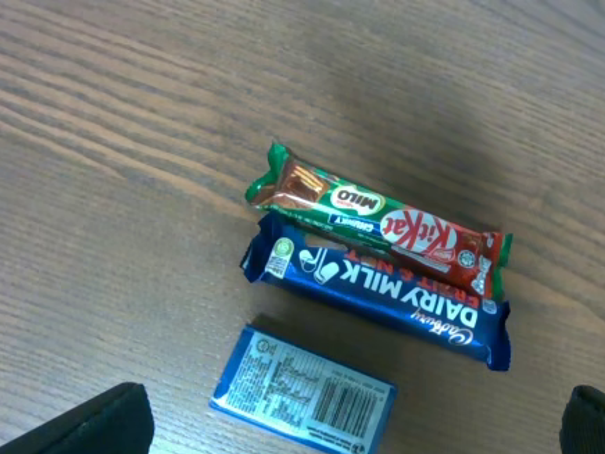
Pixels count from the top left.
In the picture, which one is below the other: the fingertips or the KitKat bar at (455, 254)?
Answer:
The fingertips.
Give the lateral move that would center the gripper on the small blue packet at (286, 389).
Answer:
Left by 1.1 in.
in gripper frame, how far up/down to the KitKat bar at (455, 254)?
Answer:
Down by 1.3 in.
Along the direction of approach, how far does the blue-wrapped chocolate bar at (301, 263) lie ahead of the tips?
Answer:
4.9 in.
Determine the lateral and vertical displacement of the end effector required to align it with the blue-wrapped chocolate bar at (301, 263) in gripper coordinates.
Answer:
Left by 1.0 in / down by 1.2 in.
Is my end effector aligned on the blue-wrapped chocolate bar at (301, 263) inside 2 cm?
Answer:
Nope.
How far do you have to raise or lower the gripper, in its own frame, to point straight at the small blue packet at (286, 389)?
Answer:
Down by 2.8 in.
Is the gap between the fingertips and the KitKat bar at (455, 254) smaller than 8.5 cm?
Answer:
Nope.
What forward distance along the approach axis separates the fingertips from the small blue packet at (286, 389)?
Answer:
3.2 in.
